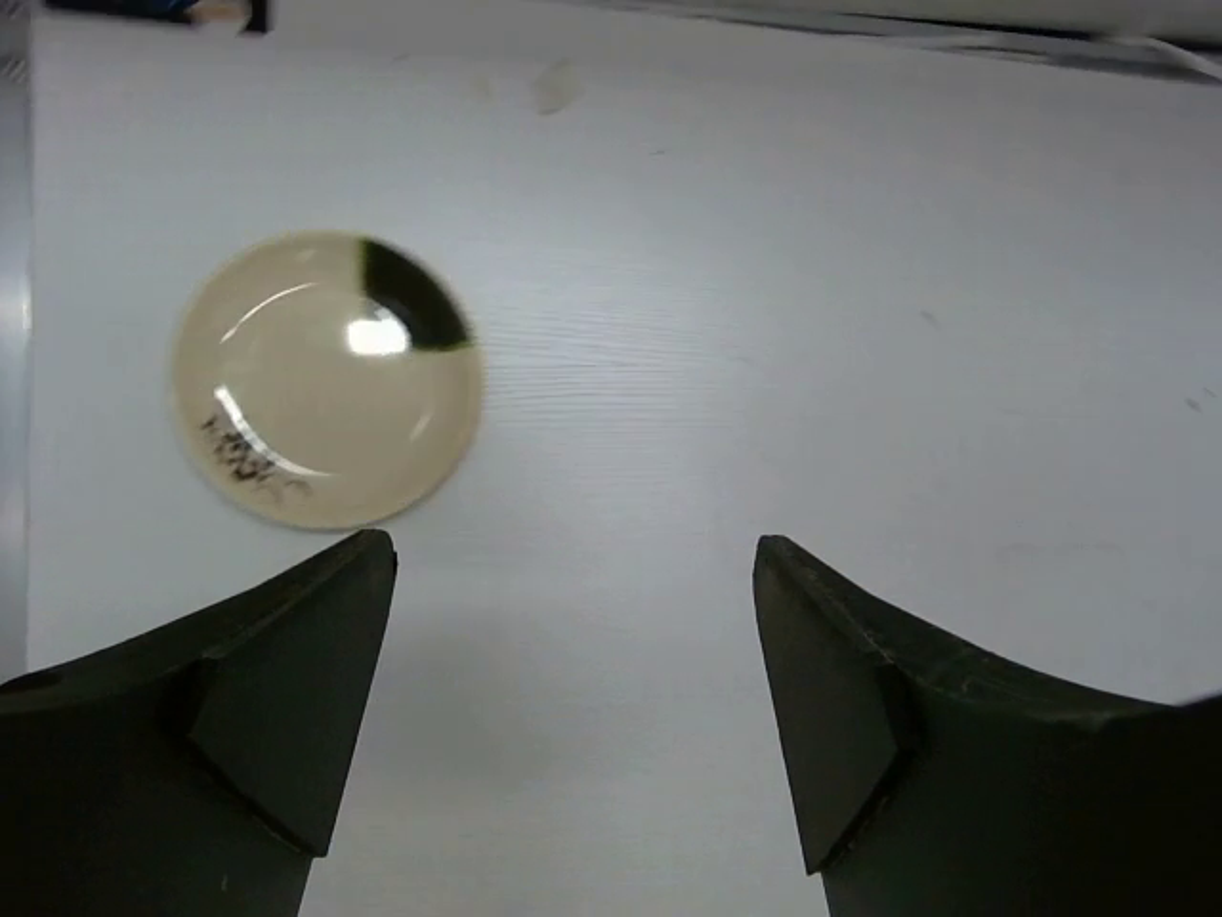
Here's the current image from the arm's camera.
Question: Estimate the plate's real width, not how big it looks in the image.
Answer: 16.0 cm

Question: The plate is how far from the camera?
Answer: 40.2 cm

